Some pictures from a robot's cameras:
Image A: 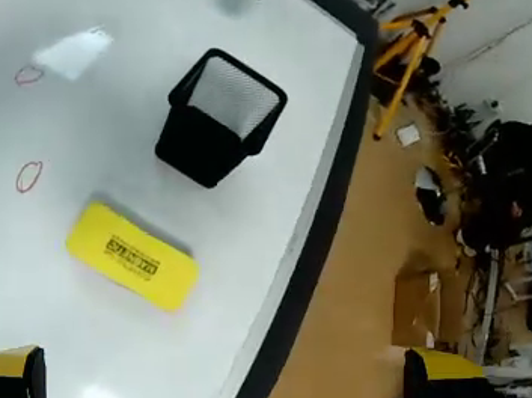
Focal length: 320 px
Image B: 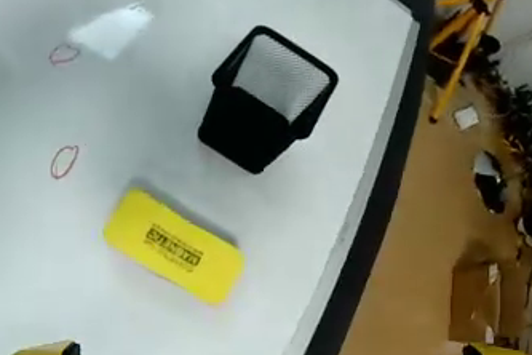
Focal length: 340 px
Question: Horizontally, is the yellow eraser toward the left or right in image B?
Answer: left

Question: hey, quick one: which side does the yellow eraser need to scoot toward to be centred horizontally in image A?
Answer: right

